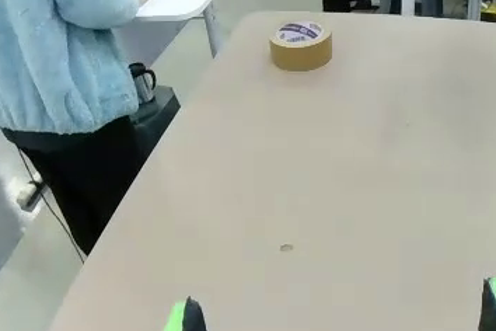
In reality, the tape roll is ten centimetres wide.
